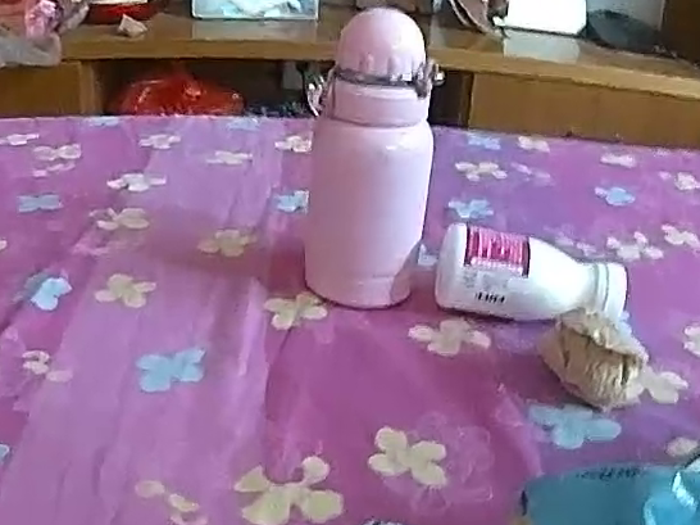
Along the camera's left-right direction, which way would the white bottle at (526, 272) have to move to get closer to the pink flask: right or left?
Left
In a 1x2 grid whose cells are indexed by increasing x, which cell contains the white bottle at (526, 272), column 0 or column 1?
Column 1
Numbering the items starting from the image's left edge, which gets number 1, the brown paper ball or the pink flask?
The pink flask
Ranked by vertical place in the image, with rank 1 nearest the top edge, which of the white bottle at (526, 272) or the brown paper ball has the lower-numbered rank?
The white bottle
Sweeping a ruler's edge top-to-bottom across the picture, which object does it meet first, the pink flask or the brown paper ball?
The pink flask
